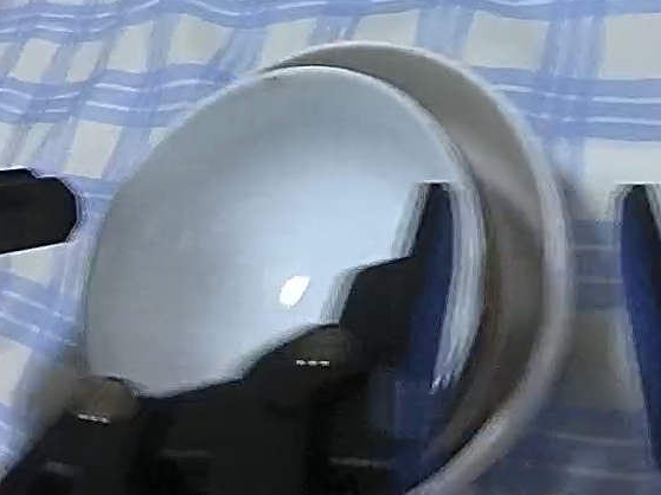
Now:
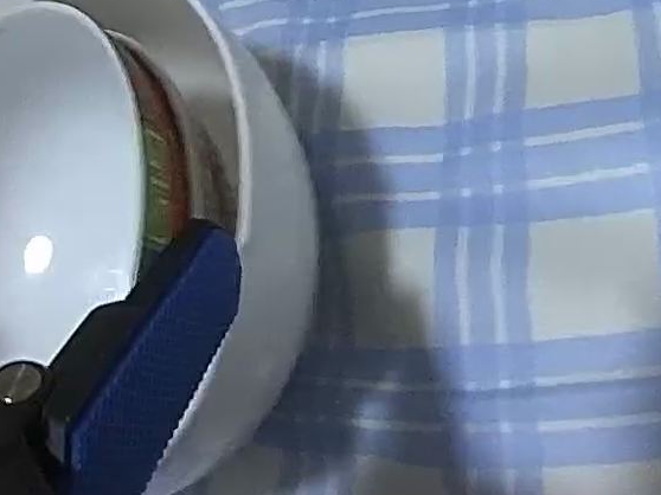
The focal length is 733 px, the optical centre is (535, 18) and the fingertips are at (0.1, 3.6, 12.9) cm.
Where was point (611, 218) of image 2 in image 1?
out of view
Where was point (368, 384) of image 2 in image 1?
[577, 437]
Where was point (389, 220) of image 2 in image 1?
[614, 301]
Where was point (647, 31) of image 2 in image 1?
out of view
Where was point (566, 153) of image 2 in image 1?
out of view
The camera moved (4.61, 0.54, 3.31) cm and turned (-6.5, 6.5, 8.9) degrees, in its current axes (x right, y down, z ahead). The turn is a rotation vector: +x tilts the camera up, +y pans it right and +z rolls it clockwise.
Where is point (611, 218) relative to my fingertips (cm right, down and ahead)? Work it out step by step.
In image 1: out of view, so can't triangulate
Estimated depth ≈ 15.6 cm
Right of the camera ≈ 1.7 cm
Down from the camera ≈ 4.4 cm
From the fingertips = (right, down, depth) − fingertips = (1.7, 4.4, 15.6) − (0.1, 3.6, 12.9) = (1.6, 0.8, 2.7) cm
Is that point where the fingertips would close? no
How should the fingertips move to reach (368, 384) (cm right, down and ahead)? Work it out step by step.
In image 1: (577, 437)
Lens distortion: too large to triangulate
Estimated depth ≈ 15.0 cm
Right of the camera ≈ -3.8 cm
Down from the camera ≈ 8.4 cm
From the fingertips = (right, down, depth) − fingertips = (-3.8, 8.4, 15.0) − (0.1, 3.6, 12.9) = (-3.9, 4.8, 2.1) cm
Is that point where the fingertips would close? no
